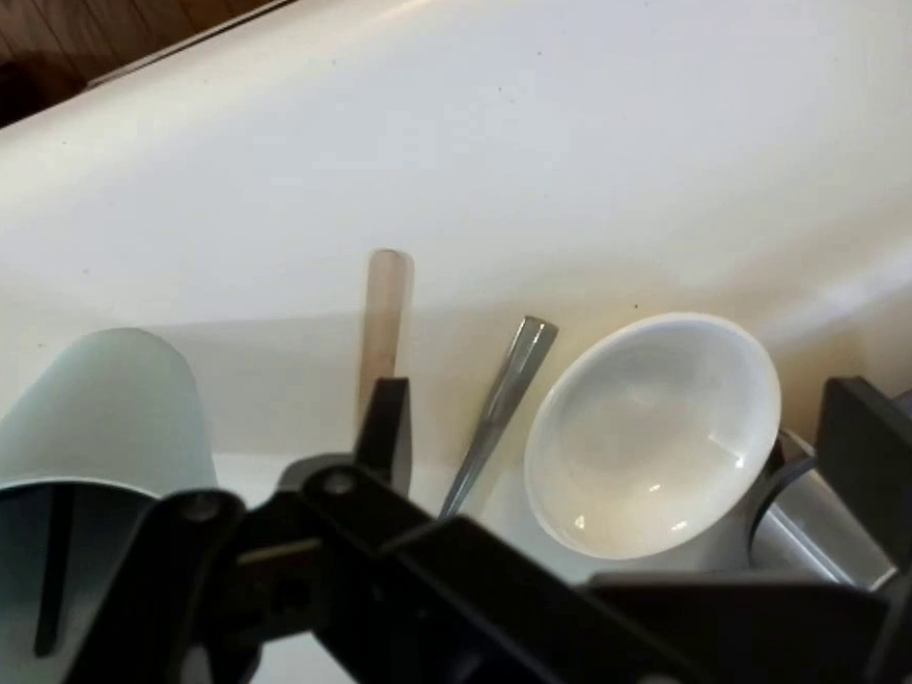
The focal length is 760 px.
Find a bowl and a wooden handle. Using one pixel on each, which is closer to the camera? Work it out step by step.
Bowl: pixel (656, 422), depth ≈ 40.1 cm
Wooden handle: pixel (388, 265), depth ≈ 32.8 cm
Depths: 32.8 < 40.1
Answer: wooden handle
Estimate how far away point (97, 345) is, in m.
0.289
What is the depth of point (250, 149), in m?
0.293
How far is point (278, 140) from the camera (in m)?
0.295
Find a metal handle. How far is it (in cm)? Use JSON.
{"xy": [535, 334], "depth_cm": 36.1}
